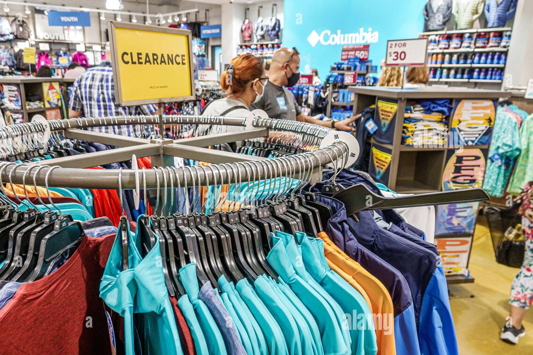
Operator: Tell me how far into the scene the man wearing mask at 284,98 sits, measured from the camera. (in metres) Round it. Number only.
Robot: 3.74
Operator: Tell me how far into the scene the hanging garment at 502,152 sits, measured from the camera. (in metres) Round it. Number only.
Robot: 4.81
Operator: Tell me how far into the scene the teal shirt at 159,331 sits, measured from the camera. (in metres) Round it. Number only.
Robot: 1.17
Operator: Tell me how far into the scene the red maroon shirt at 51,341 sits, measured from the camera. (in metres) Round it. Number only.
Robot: 1.20
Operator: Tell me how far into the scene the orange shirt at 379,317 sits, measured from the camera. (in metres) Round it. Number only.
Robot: 1.30
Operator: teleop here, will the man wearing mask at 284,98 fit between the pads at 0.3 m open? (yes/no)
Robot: no
